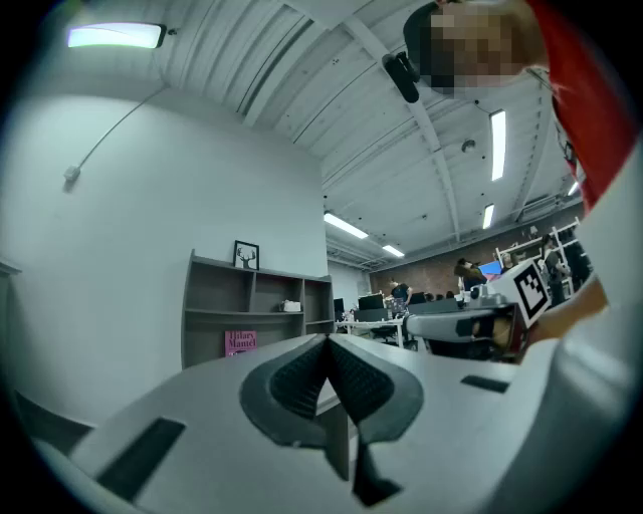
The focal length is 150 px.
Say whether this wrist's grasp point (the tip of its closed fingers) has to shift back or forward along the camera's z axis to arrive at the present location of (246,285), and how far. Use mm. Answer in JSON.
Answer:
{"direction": "forward", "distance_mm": 677}

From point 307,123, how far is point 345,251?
294.8cm

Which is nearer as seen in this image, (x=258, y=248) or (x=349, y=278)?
(x=258, y=248)

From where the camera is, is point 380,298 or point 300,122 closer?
point 300,122

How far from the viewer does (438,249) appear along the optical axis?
3.900 metres

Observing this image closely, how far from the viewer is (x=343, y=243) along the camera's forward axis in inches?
148.71

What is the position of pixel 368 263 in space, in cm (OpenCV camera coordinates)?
(133.0, 17.7, 439.5)

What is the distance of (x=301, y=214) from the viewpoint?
4.196 feet

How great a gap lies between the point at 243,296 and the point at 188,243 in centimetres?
41.9

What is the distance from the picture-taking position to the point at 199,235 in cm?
69.0

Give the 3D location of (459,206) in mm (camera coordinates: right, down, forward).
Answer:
(2892, -1097, 2475)

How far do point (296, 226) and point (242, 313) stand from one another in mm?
784

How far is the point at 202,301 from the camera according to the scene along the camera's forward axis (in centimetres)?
61.6

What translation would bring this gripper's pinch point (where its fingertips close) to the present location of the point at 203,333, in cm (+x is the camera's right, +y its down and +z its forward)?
(-59.1, 31.7, 46.1)

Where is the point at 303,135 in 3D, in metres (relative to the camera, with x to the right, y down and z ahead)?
(-0.232, -1.441, 1.473)

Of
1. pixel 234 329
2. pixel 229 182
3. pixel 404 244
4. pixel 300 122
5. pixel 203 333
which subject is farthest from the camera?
pixel 404 244

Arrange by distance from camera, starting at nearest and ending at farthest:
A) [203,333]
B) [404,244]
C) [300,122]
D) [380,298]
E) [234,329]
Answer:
[203,333] → [234,329] → [300,122] → [380,298] → [404,244]

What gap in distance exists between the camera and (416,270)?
426.5cm

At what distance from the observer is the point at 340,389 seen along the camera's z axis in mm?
81

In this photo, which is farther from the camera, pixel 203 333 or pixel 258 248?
pixel 258 248

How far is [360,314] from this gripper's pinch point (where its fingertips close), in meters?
2.966

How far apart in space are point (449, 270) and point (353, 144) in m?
4.197

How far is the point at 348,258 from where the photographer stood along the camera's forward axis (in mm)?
4130

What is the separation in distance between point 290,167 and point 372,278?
439.9 centimetres

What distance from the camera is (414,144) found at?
1.506 meters

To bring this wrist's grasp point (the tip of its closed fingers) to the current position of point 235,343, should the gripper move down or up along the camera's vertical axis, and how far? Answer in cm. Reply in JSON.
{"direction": "down", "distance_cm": 37.9}

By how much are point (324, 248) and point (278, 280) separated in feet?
1.776
